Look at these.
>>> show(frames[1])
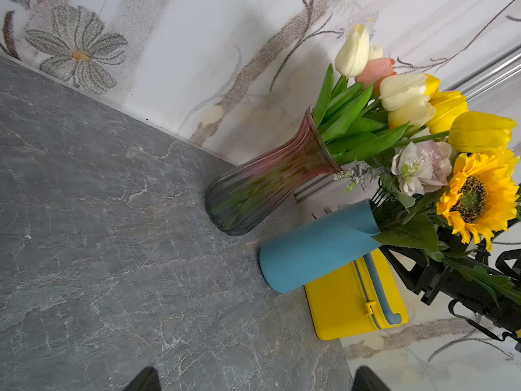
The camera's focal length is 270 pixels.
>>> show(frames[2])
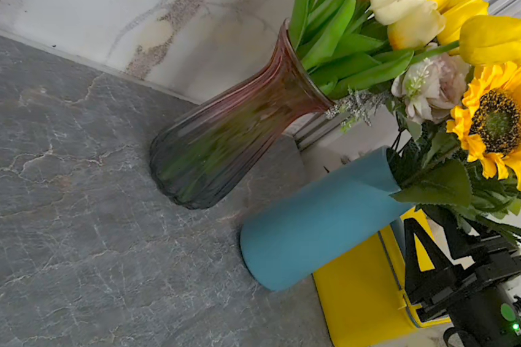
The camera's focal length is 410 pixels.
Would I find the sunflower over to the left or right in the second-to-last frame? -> Right
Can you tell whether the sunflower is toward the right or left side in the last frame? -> Right
